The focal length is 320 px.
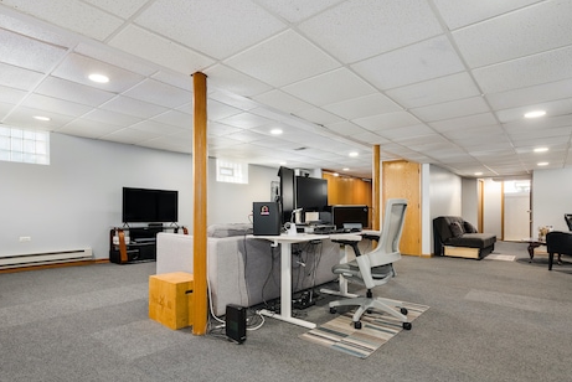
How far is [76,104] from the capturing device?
4.38 meters

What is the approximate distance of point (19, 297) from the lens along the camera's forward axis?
12.5ft

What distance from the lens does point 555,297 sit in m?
4.60

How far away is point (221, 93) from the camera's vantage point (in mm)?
3966

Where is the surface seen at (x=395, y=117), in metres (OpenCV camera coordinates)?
(1.57, -1.06, 4.90)

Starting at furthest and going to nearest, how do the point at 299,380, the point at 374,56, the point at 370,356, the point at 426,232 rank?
the point at 426,232, the point at 374,56, the point at 370,356, the point at 299,380

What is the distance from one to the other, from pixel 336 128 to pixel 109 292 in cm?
434

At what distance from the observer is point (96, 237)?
6541mm

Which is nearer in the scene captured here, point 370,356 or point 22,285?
point 370,356

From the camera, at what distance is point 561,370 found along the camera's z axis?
7.90ft

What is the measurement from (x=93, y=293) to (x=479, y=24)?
5.11m

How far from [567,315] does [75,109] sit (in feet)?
22.4

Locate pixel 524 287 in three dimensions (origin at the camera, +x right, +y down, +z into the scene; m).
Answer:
(3.65, 1.51, 5.18)

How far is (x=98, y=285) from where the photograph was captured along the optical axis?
14.9 feet

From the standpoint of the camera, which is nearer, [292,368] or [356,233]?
[292,368]

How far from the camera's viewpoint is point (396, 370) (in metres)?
2.30

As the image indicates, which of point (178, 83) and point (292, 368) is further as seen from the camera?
point (178, 83)

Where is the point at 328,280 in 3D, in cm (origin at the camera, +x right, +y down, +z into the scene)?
(64, 142, 499)

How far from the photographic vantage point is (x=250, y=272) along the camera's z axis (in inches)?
143

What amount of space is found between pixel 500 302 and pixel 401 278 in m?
1.60

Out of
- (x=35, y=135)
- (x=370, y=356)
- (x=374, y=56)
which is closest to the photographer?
(x=370, y=356)

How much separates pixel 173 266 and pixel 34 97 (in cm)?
290

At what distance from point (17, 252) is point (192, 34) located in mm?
5597
